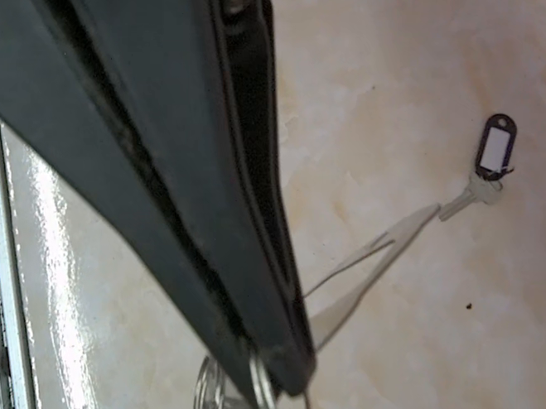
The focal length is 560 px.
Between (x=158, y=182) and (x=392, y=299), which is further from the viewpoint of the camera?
(x=392, y=299)

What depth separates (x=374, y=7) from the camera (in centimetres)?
42.3

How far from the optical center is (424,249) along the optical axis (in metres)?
0.401

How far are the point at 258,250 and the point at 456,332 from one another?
0.338m

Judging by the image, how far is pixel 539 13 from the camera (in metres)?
0.425

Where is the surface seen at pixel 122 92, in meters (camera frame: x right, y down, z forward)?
(-0.022, -0.015, 0.078)

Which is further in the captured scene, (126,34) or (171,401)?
(171,401)

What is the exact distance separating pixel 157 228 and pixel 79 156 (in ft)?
0.050

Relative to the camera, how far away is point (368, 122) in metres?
0.411

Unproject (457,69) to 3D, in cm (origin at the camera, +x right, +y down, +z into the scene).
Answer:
(13.6, -9.5, 41.8)

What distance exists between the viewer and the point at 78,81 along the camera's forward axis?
77mm

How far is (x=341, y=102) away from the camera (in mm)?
412

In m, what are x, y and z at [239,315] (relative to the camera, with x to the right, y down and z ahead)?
(-0.006, 0.016, 0.091)

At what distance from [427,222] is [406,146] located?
0.052m

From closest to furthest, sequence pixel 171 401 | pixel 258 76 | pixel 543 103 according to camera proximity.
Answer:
pixel 258 76, pixel 171 401, pixel 543 103

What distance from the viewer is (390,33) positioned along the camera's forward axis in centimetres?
42.0

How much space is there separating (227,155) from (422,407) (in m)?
0.349

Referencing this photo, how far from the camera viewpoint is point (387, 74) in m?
0.416

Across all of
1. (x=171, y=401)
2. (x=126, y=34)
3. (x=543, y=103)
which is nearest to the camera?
(x=126, y=34)

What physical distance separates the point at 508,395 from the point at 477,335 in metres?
0.039

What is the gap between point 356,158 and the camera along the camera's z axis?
1.336 ft

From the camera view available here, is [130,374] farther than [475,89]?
No
